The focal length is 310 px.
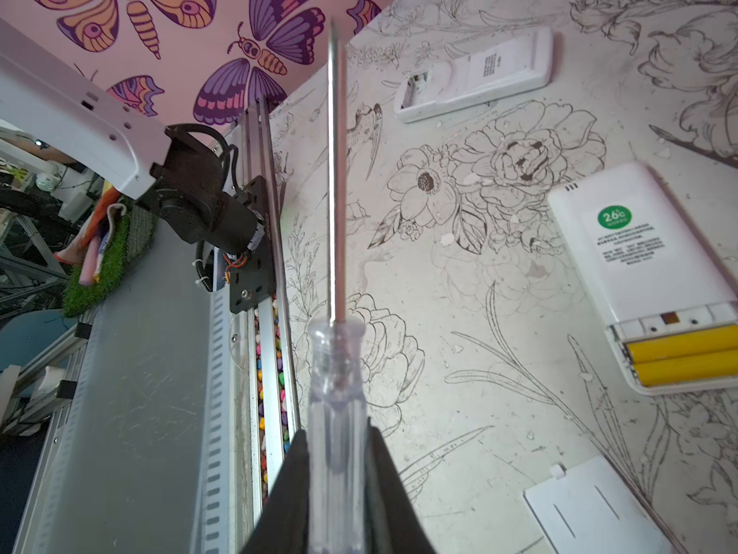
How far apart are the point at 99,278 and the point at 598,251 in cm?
77.3

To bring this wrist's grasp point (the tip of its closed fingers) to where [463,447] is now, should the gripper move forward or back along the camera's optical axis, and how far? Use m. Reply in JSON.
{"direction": "forward", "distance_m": 0.124}

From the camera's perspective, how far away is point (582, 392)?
0.662ft

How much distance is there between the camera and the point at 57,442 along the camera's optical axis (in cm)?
48.7

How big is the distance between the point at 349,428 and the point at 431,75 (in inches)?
14.16

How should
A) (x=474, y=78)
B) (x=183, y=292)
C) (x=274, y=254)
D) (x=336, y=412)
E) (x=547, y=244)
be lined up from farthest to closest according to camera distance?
(x=183, y=292) → (x=274, y=254) → (x=474, y=78) → (x=547, y=244) → (x=336, y=412)

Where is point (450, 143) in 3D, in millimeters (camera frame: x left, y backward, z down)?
(-78, -315, -123)

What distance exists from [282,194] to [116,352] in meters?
0.40

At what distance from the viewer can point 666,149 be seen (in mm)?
228

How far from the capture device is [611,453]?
0.19 m

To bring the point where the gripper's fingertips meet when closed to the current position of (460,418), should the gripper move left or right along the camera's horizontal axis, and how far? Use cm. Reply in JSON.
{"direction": "right", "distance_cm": 7.3}

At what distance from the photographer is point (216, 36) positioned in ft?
1.58

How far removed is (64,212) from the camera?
97.6 cm

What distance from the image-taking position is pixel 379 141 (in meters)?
0.37

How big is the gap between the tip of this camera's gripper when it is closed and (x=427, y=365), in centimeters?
16.4

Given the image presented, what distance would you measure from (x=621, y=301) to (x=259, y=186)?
41.7 cm

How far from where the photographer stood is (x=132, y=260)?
585 millimetres

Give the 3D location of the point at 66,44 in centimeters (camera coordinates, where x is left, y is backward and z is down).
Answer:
(47.1, -42.6, -34.0)

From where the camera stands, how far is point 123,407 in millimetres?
425

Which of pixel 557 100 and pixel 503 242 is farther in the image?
pixel 557 100

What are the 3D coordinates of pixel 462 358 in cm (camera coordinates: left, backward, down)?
(-6.7, -23.9, 5.6)

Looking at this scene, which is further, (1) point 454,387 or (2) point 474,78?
(2) point 474,78

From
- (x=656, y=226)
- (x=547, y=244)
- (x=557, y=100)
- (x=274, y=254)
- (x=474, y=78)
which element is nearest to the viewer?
(x=656, y=226)

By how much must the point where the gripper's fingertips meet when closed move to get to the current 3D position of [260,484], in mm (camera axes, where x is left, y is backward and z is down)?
(89, -185, 129)

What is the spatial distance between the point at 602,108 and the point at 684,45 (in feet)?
0.19

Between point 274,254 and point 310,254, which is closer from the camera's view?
point 310,254

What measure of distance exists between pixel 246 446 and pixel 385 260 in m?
0.22
